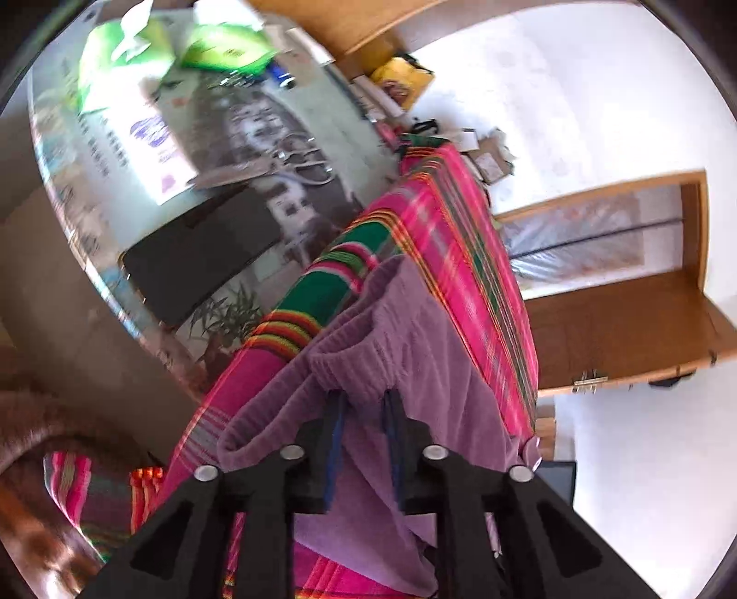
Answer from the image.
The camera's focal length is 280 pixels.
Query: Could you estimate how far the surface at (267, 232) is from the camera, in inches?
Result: Depth: 10.7 inches.
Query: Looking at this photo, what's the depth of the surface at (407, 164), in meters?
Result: 0.515 meters.
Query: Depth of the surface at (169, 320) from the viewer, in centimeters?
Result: Looks like 18.9 centimeters.
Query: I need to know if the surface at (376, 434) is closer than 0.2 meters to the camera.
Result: yes
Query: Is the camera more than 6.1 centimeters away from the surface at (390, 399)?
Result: yes
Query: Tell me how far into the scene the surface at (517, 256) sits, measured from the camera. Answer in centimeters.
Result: It's 173.5 centimeters away.
